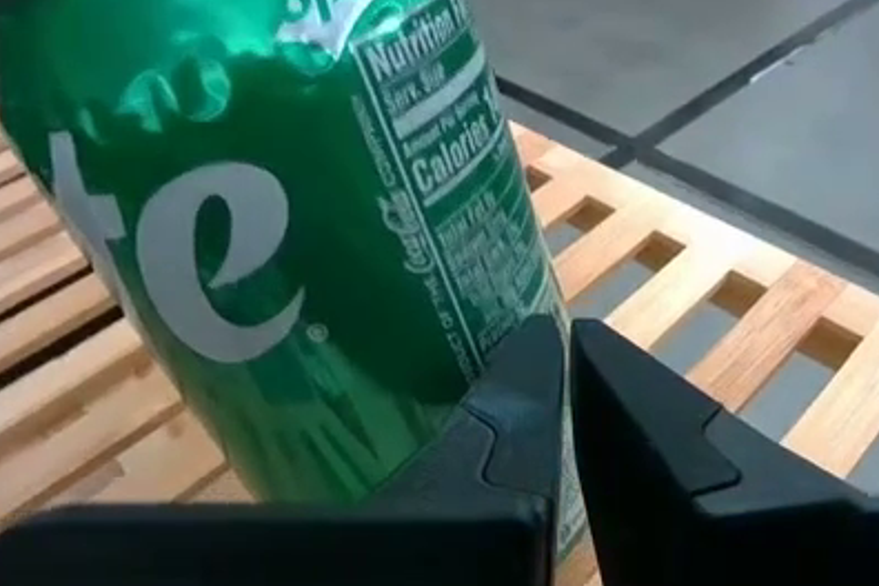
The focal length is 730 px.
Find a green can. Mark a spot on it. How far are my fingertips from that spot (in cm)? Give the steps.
Where the fingertips would meet: pixel (579, 354), depth ≈ 10.9 cm
Green can: pixel (254, 123), depth ≈ 8.7 cm
Ahead = object depth - fingertip depth = 8.7 - 10.9 = -2.2 cm
Right of the fingertips ≈ -4.1 cm
Down from the fingertips ≈ -3.2 cm
Distance = √(ahead² + right² + down²) = √((-2.2)² + (-4.1)² + (-3.2)²) = 5.6 cm
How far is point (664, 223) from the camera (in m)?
0.222
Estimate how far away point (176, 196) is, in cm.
9.1
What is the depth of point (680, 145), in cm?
199.7
